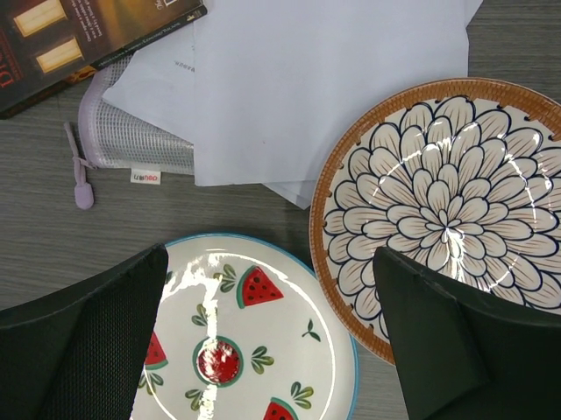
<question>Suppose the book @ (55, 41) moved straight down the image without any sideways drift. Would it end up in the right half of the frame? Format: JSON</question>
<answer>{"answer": "no"}</answer>
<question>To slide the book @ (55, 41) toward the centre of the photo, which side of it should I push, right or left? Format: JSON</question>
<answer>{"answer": "left"}</answer>
